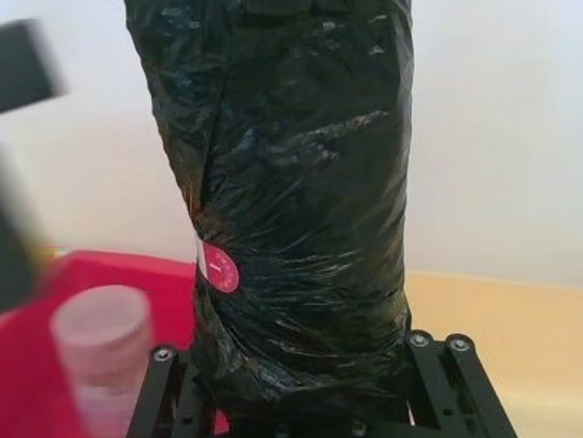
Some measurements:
distance camera the surface at <52, 414>
Use cm.
Approx. 34.9 cm.
Need depth of the surface at <547, 60> from the camera. Use cm.
Approx. 34.2 cm.
Depth reading at the surface at <553, 352>? Use cm.
Approx. 34.9 cm.
What distance is the surface at <440, 67> from the camera at? Use cm.
Approx. 36.0 cm.
